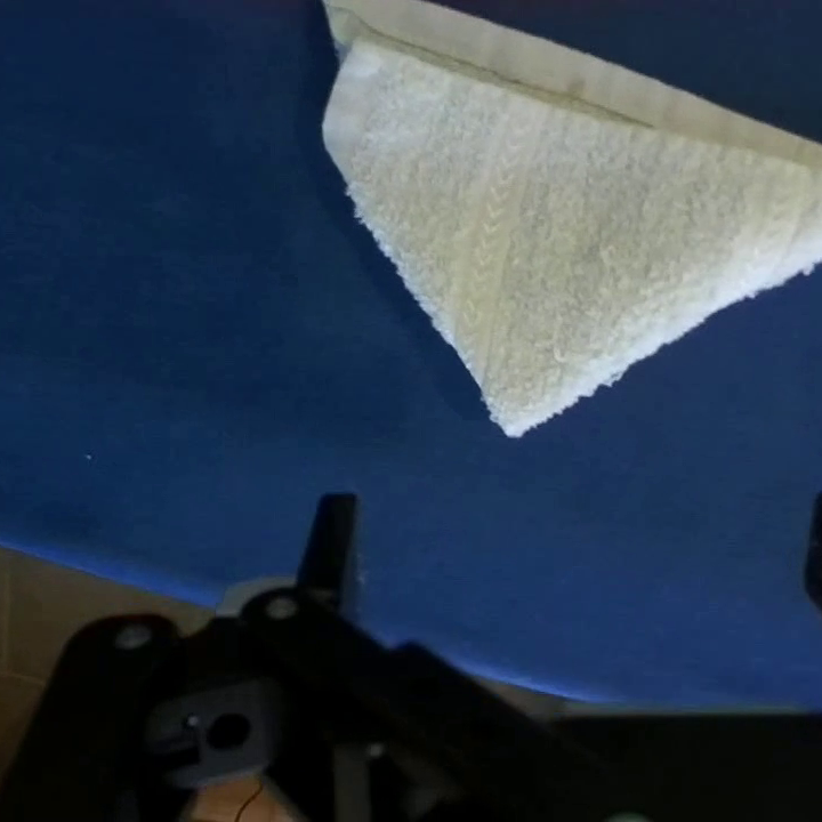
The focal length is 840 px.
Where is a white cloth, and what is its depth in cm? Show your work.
Location: (586, 207)
Endpoints: (523, 432), (637, 75)
Span in pixels = √((637 - 523)² + (432 - 75)²) = 375 px
True span ≈ 13.8 cm
Distance from the camera = focal length · true span / span in pixels = 840 · 13.8 / 375 = 30.9 cm
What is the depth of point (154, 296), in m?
0.33
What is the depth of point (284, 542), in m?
0.36
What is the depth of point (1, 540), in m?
0.37
